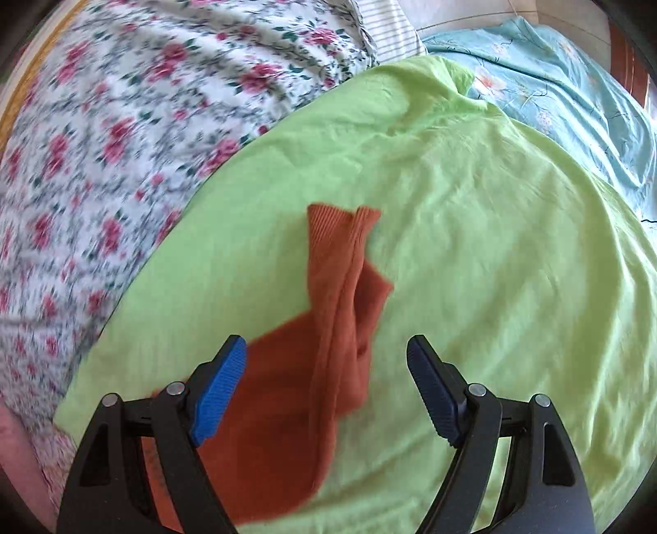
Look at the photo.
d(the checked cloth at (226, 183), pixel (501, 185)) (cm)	no checked cloth in view
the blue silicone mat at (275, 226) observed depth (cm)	blue silicone mat not visible
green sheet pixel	(492, 246)
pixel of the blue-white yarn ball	no blue-white yarn ball in view
